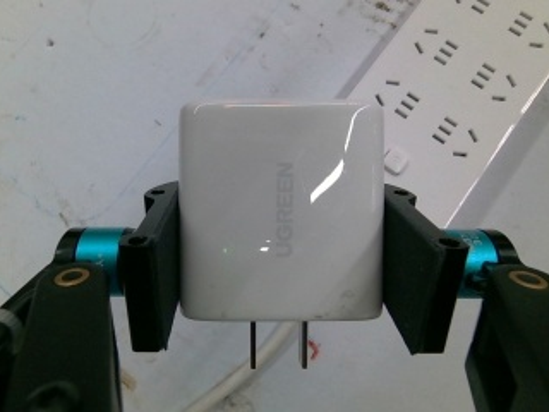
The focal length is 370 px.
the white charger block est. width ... 4.9 cm
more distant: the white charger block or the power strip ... the power strip
